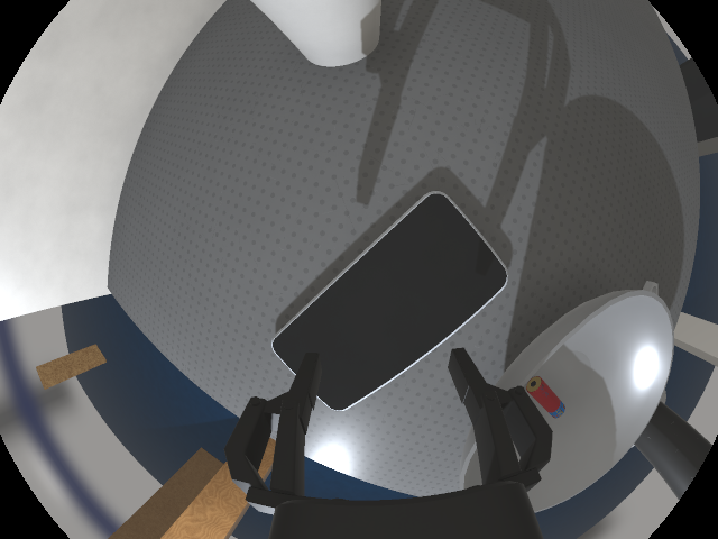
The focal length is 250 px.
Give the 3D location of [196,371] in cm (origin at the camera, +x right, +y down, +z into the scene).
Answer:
(-16.4, 10.2, 19.6)

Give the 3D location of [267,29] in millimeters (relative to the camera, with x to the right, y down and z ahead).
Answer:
(-90, -235, 146)

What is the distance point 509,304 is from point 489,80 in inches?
6.53

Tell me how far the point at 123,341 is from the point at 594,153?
2617 millimetres

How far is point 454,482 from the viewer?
0.544ft

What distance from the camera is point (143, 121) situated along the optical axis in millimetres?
177

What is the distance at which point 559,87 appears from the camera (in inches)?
4.49

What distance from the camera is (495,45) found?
119 mm

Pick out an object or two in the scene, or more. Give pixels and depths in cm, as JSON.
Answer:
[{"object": "bowl", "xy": [590, 387], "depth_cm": 13.1}, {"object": "phone", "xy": [394, 302], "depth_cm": 14.8}, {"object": "battery", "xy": [545, 396], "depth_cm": 12.7}]

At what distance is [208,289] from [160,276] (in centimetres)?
7.3

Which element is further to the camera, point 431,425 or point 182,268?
point 182,268

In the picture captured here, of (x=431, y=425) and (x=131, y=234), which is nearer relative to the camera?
(x=431, y=425)

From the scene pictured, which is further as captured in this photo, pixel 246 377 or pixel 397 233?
pixel 246 377

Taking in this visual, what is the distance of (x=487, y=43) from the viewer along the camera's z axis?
0.12 meters

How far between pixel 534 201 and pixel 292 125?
0.590 ft

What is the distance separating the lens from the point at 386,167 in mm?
148

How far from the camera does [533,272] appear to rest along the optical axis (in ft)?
0.46

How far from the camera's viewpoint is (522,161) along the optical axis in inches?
5.17
